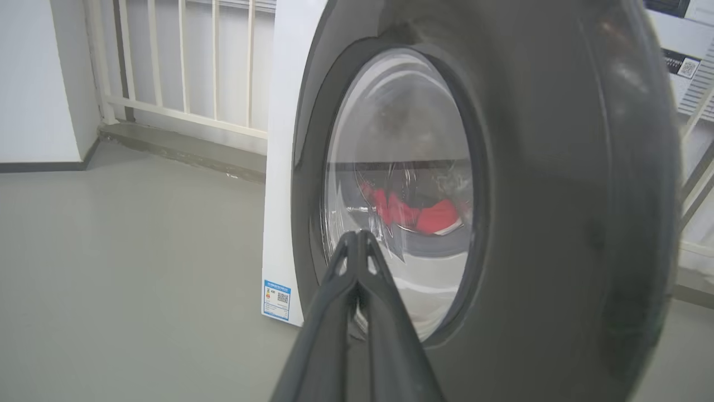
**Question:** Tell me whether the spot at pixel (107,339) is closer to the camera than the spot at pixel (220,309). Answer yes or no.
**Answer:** yes

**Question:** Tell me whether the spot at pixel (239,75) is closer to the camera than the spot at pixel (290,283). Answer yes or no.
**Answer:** no

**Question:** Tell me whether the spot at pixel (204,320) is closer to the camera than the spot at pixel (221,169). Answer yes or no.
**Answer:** yes

